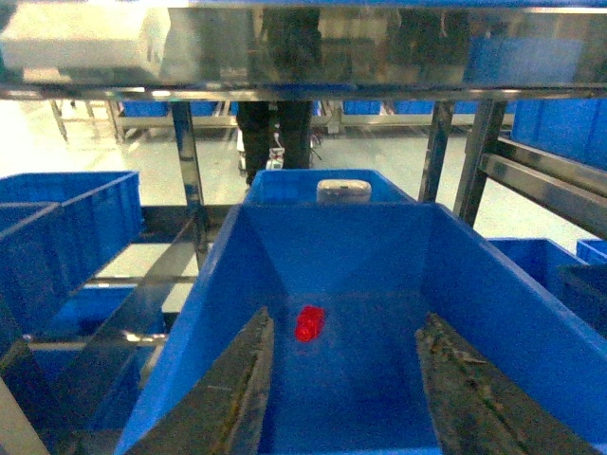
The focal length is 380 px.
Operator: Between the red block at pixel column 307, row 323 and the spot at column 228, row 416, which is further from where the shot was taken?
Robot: red block at pixel column 307, row 323
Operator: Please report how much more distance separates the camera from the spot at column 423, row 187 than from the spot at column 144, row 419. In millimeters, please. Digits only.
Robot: 845
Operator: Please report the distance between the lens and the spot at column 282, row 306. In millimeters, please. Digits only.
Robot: 660
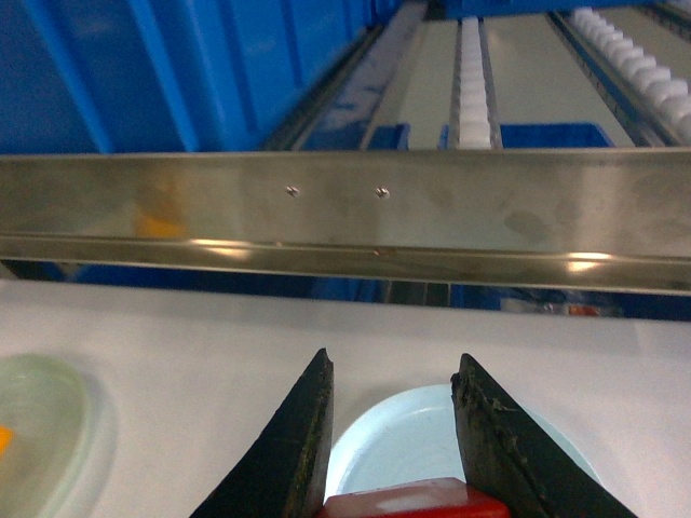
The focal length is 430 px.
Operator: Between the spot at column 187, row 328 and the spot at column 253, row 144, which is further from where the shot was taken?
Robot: spot at column 187, row 328
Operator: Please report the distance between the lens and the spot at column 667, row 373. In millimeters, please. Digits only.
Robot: 313
